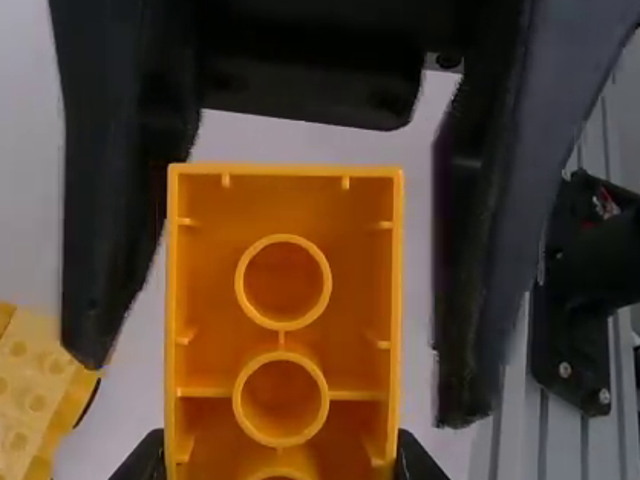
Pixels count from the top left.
Operator: What's the range from the camera to pixel <140, 64>, in centimeters? Format: JSON
Robot: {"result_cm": 8.8}
Operator: Judging from the image, how far is pixel <291, 424> from pixel <189, 107>, in centimeters? Format: JSON
Robot: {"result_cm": 6.9}
Operator: depth check: pixel <189, 107> beyond pixel <271, 298>? Format: JSON
Robot: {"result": true}
Operator: Tell me how far into the scene pixel <602, 61> sits, measured from the camera. Give it in centimeters. Format: JSON
Robot: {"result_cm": 8.9}
